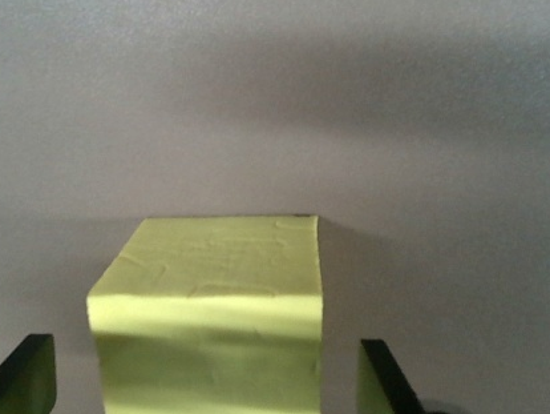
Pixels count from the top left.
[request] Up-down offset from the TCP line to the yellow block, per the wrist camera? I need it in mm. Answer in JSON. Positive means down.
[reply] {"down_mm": -27}
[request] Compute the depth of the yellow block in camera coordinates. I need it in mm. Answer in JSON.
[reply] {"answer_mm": 138}
